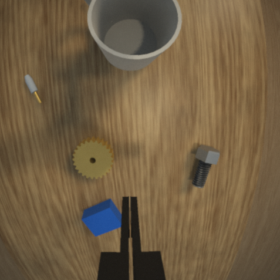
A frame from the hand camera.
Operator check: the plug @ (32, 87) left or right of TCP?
left
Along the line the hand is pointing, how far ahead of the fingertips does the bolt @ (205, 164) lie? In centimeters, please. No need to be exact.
9
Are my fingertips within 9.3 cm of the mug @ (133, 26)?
no
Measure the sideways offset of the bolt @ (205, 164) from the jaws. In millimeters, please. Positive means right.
102
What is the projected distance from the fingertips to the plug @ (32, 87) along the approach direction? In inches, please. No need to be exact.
4
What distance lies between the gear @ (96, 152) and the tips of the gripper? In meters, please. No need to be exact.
0.10
